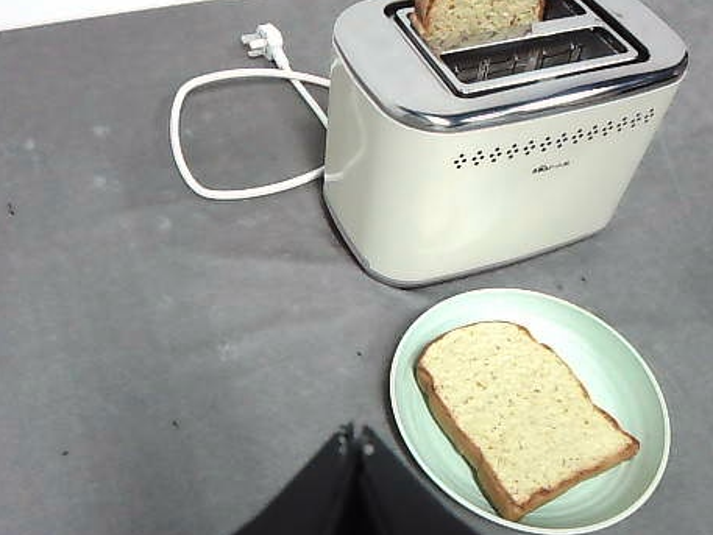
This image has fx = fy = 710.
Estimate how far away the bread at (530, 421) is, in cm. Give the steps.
Physical size ~ 13.7 cm
Opposite edges: (468, 326), (573, 486)
Size in pixels = sqrt((573 - 468)**2 + (486 - 326)**2) = 191 px
Distance from the camera = focal length * physical size / size in pixels = 710 * 13.7 / 191 = 50.9 cm
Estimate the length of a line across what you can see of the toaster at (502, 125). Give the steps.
Physical size ~ 25.7 cm
Opposite edges: (326, 151), (669, 102)
Size in pixels = sqrt((669 - 326)**2 + (151 - 102)**2) = 346 px
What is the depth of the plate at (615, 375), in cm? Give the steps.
Physical size ~ 19.5 cm
Opposite edges: (399, 346), (661, 477)
Size in pixels = sqrt((661 - 399)**2 + (477 - 346)**2) = 293 px
Distance from the camera = focal length * physical size / size in pixels = 710 * 19.5 / 293 = 47.3 cm
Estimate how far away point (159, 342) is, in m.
0.540
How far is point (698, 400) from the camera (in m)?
0.545
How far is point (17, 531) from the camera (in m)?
0.446
